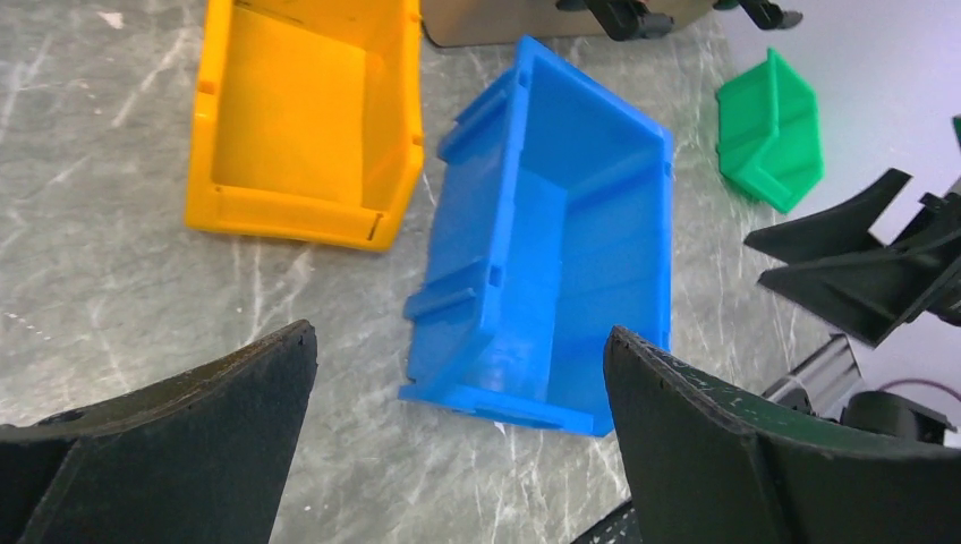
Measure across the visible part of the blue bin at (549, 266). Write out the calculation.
Real span ≈ 17.5 cm
Opposite edges: (437, 213), (669, 263)
Span in pixels = sqrt((669 - 437)^2 + (263 - 213)^2) = 237 px
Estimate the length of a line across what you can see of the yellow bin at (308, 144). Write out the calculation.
Real span ≈ 12.0 cm
Opposite edges: (195, 107), (420, 127)
Span in pixels = sqrt((420 - 195)^2 + (127 - 107)^2) = 226 px
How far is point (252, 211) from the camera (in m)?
0.273
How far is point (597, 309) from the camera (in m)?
0.390
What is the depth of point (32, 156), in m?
0.256
